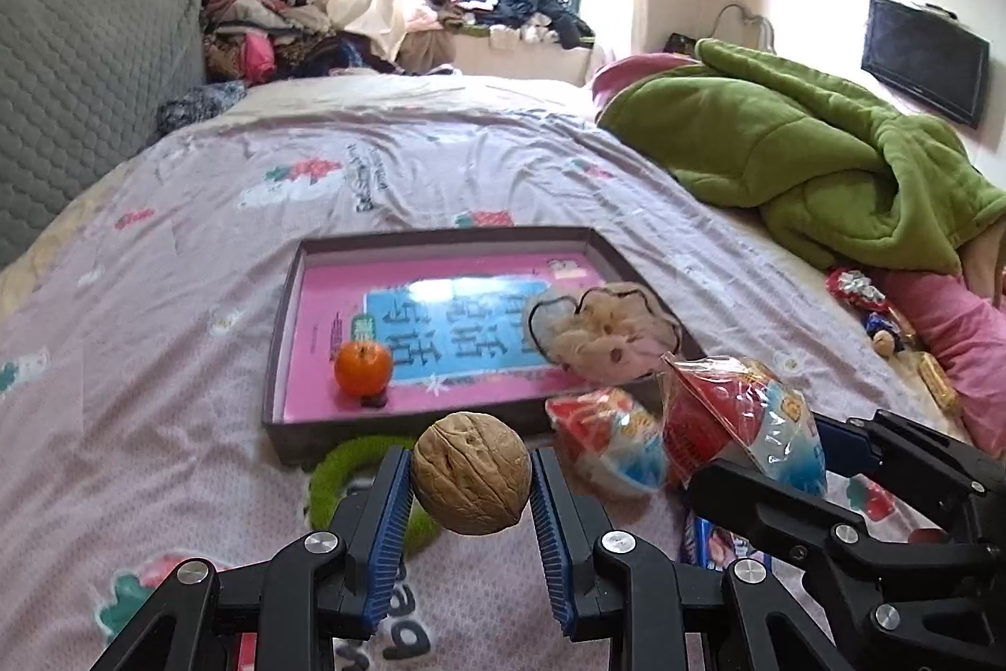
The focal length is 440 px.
What's the walnut's width?
A: 0.7 centimeters
B: 1.5 centimeters
C: 3.0 centimeters
C: 3.0 centimeters
